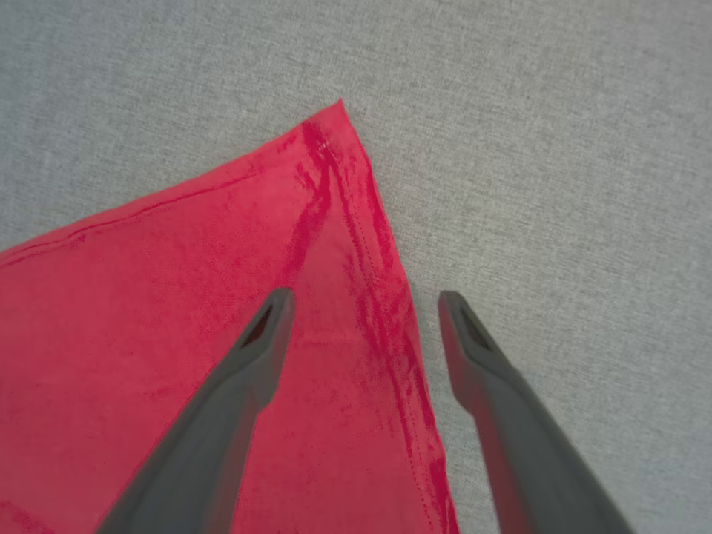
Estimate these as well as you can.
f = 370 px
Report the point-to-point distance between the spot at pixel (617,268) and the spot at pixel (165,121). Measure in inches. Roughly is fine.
8 inches.
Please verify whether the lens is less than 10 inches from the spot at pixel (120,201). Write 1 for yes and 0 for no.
1
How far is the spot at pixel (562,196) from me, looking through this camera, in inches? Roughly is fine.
6 inches.
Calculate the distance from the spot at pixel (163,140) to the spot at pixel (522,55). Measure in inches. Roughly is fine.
7 inches.
